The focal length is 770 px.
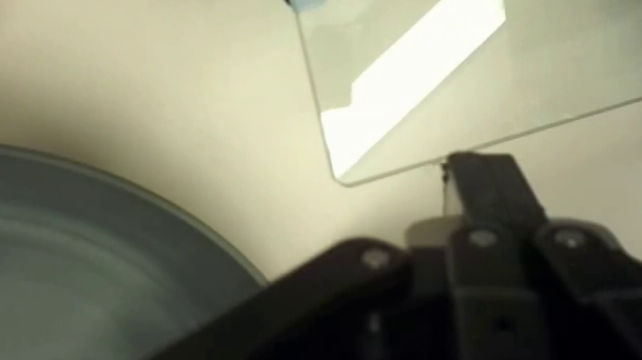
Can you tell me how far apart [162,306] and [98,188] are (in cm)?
6.0

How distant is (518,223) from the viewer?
13.7 cm

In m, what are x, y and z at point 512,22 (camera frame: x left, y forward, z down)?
(-0.070, 0.276, -0.057)

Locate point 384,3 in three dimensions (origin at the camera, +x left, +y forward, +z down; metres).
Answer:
(-0.022, 0.262, -0.061)

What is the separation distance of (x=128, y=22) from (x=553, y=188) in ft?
0.568

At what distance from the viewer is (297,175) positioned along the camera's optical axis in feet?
0.910

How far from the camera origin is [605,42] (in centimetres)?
28.8

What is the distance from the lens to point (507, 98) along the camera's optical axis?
0.939 feet

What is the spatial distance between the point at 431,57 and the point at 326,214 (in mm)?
69

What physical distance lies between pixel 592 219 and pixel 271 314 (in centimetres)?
23.5

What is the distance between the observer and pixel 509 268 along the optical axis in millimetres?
120

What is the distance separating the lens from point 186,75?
0.837 feet

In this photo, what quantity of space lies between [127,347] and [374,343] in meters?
0.174

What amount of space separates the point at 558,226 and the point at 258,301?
0.177ft

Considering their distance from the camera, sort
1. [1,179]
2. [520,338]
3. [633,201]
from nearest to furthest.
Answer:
[520,338] → [1,179] → [633,201]

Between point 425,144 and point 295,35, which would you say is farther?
point 425,144

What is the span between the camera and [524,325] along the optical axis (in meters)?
0.099

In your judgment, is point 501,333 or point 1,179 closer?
point 501,333

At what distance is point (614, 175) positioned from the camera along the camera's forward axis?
1.014ft

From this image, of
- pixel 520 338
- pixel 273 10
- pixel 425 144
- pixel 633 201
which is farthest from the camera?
pixel 633 201

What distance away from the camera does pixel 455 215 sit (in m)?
0.148

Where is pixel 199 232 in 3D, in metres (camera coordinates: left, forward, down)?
(0.036, 0.235, 0.015)

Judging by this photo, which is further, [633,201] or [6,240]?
[633,201]
